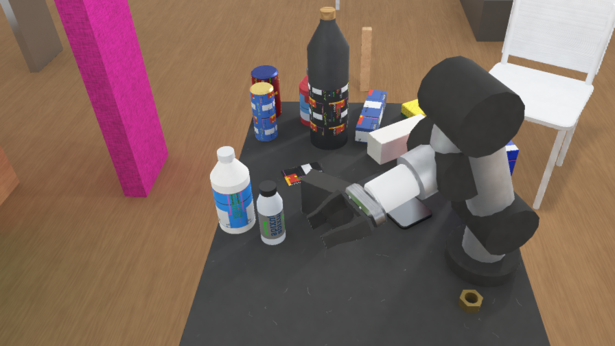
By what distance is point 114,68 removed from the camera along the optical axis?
2054 mm

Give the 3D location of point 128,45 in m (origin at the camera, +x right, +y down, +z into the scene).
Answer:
(-0.789, -0.562, 2.172)

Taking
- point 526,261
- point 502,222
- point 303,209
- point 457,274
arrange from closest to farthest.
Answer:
point 502,222
point 457,274
point 303,209
point 526,261

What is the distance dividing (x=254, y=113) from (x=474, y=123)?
626 mm

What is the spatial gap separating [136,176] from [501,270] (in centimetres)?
190.5

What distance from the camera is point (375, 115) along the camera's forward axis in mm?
1161

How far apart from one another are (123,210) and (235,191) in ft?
5.460

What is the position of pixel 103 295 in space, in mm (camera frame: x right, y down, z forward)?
(-814, 489, 1964)

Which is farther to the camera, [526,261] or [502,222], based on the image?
[526,261]

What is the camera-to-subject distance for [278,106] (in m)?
1.225

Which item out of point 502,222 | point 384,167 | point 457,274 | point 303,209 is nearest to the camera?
point 502,222

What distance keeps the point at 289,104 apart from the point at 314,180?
424 mm

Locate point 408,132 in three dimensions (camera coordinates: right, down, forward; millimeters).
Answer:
(221, -89, 1075)

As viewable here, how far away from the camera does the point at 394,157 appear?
1090mm

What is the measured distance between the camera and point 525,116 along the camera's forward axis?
203.7 cm

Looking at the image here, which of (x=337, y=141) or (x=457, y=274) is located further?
(x=337, y=141)

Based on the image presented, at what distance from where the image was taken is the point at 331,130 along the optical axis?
1095mm

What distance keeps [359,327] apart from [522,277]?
0.974ft

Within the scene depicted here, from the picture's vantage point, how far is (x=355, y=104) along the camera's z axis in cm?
128.0

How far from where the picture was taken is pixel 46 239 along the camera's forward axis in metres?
2.219

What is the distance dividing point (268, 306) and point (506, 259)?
40.3 cm

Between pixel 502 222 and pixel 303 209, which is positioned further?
pixel 303 209

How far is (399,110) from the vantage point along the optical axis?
1252 mm
